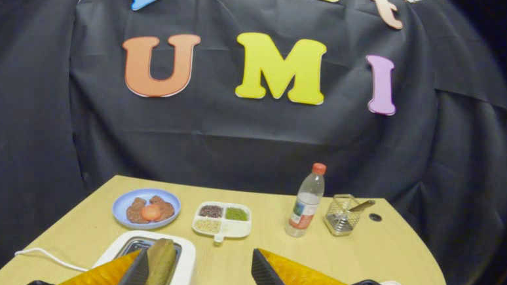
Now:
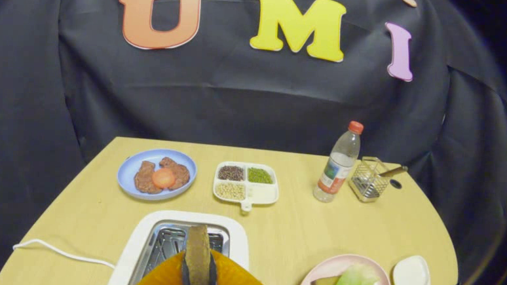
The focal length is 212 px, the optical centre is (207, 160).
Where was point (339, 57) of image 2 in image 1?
[319, 100]
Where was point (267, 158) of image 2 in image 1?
[247, 199]
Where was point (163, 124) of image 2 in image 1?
[157, 167]
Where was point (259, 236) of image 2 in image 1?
[226, 264]
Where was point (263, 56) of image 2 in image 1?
[248, 103]
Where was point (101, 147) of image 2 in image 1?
[101, 183]
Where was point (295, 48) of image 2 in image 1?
[276, 95]
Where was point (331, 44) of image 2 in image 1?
[311, 87]
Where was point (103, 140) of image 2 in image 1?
[104, 177]
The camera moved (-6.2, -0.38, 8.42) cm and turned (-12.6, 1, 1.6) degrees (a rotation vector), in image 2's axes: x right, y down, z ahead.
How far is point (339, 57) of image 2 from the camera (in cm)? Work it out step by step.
Same point in image 1: (319, 100)
Lens distortion: too large to triangulate
Depth by eye ≈ 58.1 cm
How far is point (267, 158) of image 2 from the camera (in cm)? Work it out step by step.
Same point in image 1: (247, 199)
Lens distortion: too large to triangulate
Depth by eye ≈ 66.5 cm
